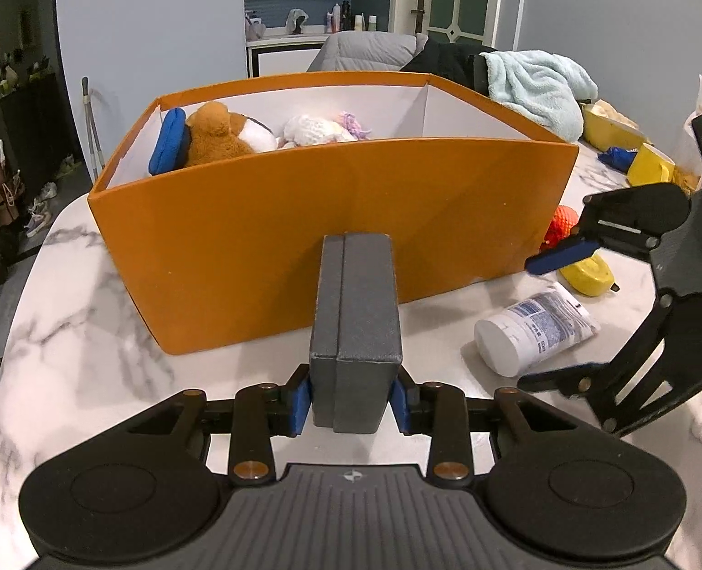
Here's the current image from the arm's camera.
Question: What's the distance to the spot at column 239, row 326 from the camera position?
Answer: 194 mm

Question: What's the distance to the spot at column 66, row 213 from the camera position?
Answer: 322 mm

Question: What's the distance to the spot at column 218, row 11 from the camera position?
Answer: 1101 mm

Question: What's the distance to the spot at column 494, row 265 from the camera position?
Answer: 245 mm

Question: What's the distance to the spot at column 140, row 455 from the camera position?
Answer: 55 mm

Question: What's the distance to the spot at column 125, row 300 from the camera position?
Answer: 226 mm

